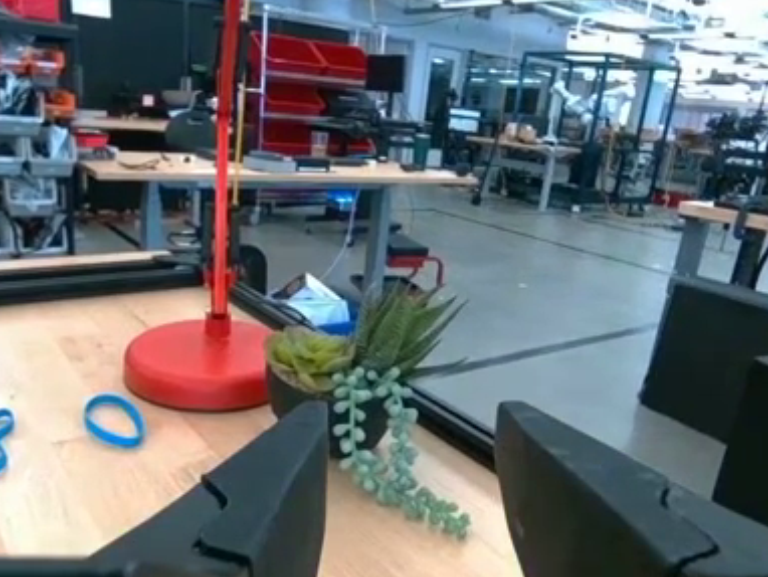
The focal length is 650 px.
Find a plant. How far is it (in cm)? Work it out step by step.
Position in the image: (306, 352)
Edge pixels: (266, 349), (344, 369)
Size in pixels = √((344 - 266)² + (369 - 349)²) = 81 px
Actual size ≈ 5.8 cm
Depth = focal length × actual size / size in pixels = 650 × 5.8 / 81 = 46.5 cm
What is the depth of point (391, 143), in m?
3.42
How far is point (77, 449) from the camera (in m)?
0.44
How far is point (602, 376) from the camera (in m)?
2.80
